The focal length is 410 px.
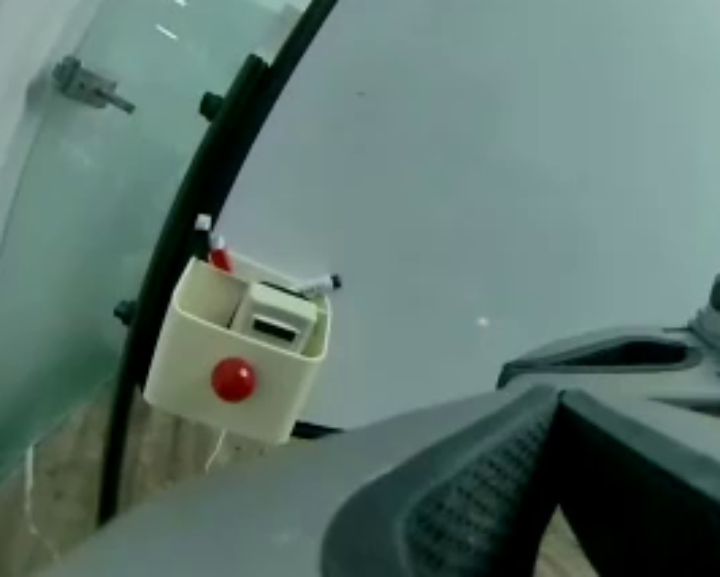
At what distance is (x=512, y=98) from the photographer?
39.6 centimetres

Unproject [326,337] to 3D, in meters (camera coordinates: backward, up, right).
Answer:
(-0.357, -0.039, -0.027)

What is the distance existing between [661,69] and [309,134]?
1.608 ft

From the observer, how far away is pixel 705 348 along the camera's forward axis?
0.473 ft

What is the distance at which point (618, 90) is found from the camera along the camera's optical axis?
41.1 cm

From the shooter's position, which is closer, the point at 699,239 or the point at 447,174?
the point at 447,174

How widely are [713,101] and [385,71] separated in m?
0.552

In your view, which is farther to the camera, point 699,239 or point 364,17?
point 699,239

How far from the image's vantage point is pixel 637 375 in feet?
0.438

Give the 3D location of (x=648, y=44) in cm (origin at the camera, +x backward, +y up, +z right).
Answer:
(-39.7, 33.7, 37.4)

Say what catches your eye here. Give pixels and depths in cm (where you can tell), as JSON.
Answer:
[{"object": "glass panel", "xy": [104, 199]}, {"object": "tray", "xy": [196, 358], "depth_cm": 31.7}]

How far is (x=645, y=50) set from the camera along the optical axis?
1.309 feet

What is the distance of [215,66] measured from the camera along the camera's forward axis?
4.621ft

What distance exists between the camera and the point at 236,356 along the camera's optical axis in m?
0.321

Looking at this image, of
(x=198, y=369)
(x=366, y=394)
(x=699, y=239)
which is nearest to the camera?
(x=198, y=369)

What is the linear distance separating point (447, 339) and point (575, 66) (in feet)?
1.193

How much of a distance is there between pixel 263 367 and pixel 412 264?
179 mm

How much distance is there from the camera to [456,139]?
15.82 inches
